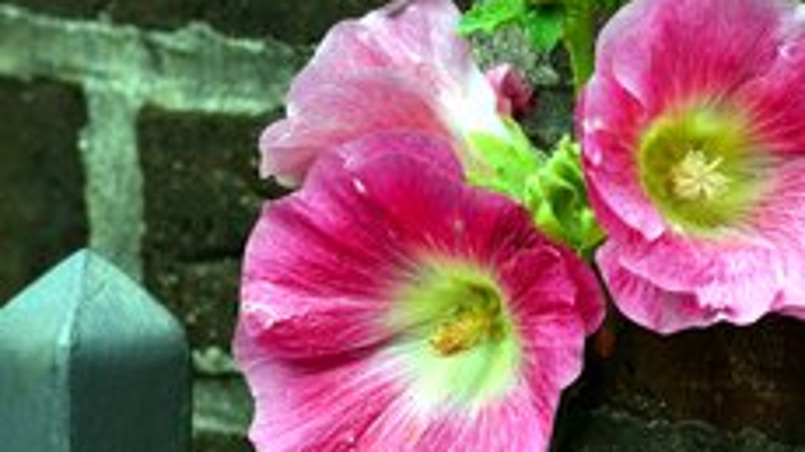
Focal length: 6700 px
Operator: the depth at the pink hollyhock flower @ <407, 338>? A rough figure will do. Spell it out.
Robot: one hundred sixty centimetres
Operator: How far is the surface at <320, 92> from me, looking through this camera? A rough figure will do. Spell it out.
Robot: one hundred sixty centimetres
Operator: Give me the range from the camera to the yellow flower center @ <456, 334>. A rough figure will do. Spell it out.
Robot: one hundred fifty-nine centimetres
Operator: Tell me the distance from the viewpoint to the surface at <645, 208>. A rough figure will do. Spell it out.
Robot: one hundred fifty-five centimetres
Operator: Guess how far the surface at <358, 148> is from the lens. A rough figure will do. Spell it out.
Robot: one hundred fifty-eight centimetres
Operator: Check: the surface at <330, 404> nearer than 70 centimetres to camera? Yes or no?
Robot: no
